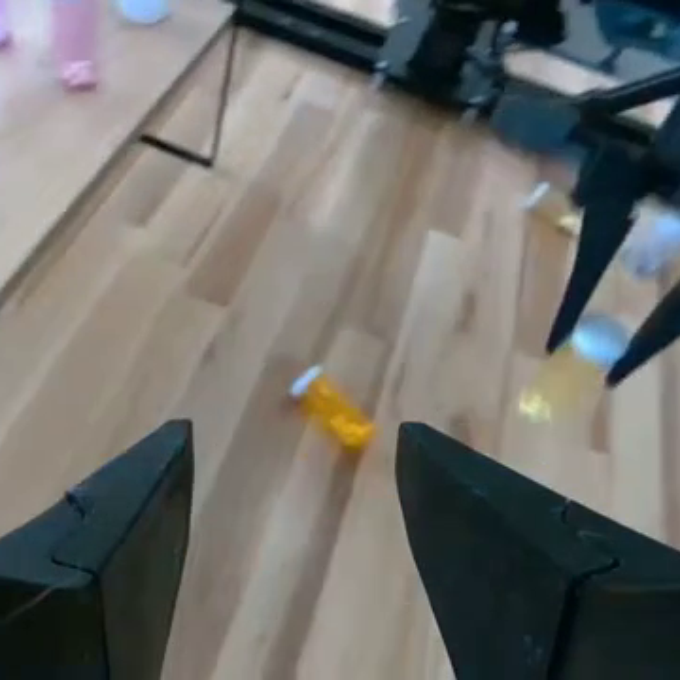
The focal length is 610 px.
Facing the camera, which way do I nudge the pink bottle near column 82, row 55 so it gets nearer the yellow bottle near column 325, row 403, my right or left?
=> left
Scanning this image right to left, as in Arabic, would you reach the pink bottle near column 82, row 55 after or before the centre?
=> after
